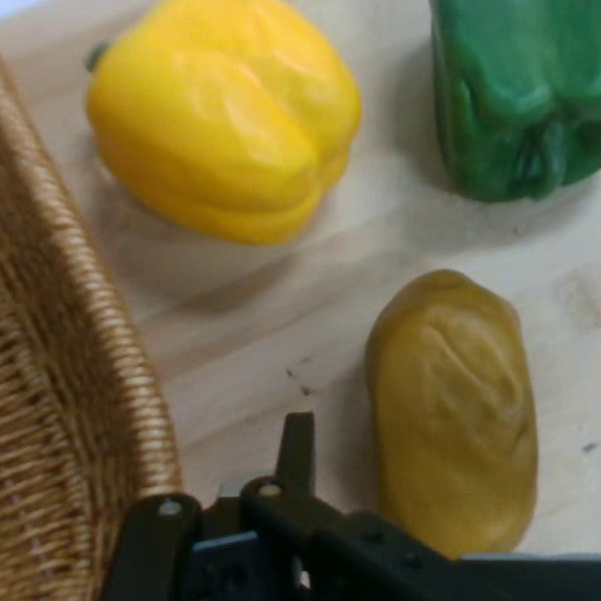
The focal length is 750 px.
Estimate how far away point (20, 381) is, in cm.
25.8
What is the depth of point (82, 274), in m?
0.193
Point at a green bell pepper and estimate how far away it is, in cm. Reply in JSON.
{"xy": [545, 80], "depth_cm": 22.0}
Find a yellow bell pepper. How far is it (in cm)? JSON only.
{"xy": [224, 109], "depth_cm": 21.4}
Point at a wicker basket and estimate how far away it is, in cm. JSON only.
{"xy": [60, 426], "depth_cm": 25.4}
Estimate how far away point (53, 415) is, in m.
0.255
